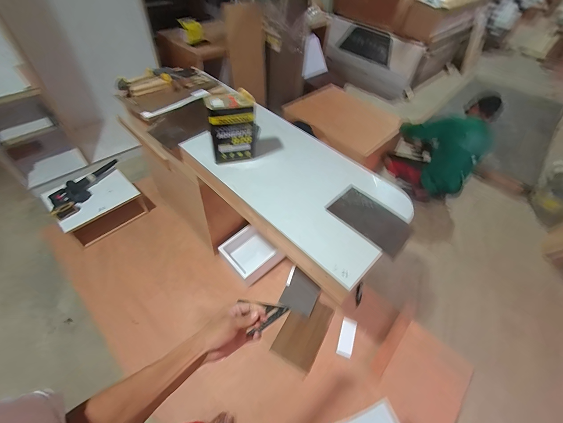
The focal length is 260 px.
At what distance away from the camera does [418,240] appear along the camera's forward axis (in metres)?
1.988

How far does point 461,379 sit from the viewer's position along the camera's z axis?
1.308 m

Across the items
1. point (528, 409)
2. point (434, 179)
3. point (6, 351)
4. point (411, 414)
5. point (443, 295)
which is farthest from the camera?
point (434, 179)

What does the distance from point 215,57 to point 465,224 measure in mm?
2606

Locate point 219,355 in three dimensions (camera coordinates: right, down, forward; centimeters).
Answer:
(-11.8, 27.3, 50.2)

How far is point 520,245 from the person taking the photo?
6.511ft

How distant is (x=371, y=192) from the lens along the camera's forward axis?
1.113 m

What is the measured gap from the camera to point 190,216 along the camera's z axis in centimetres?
183.9

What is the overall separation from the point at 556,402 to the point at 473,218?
4.178 ft

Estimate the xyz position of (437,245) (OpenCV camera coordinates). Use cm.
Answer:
(118.6, 25.5, 200.9)

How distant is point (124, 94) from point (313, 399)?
66.94 inches

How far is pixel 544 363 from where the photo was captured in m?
1.568

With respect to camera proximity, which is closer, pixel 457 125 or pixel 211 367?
pixel 211 367

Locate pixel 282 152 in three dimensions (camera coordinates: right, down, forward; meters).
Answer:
(0.003, -0.262, 1.183)

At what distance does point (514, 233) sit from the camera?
2018 mm

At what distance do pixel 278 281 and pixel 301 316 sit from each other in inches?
9.76

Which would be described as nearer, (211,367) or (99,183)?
(211,367)

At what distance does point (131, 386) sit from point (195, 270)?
125.4cm

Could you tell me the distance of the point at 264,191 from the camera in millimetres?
1228

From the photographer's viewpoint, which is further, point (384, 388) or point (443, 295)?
point (443, 295)

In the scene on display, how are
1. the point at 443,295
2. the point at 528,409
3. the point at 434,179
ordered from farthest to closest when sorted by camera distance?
the point at 434,179 > the point at 443,295 > the point at 528,409

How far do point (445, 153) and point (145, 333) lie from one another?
2.520 m

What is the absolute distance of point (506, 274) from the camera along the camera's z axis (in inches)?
77.11
